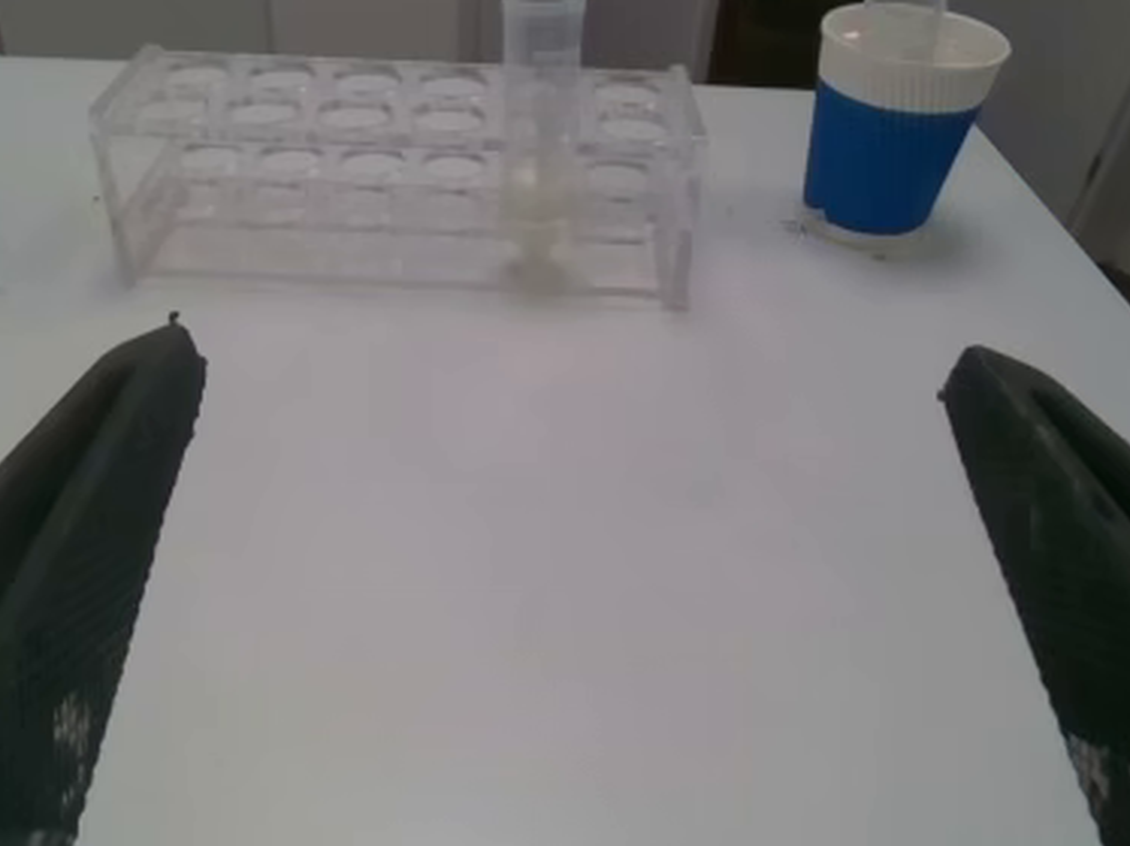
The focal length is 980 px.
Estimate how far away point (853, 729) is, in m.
0.263
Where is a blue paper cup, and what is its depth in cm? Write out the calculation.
Position in the image: (898, 101)
Edges: (812, 115), (965, 132)
Apparent span = √((965 − 812)² + (132 − 115)²) = 154 px
Actual span ≈ 6.4 cm
Depth = focal length × actual span / apparent span = 980 × 6.4 / 154 = 40.7 cm
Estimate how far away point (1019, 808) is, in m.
0.247
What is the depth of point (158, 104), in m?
0.402
